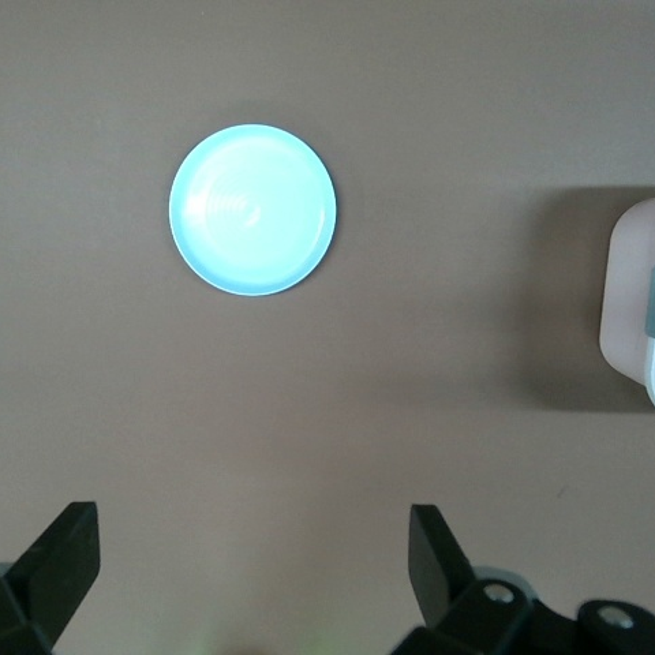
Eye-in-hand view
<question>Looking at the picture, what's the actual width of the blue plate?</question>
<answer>about 18.5 cm</answer>
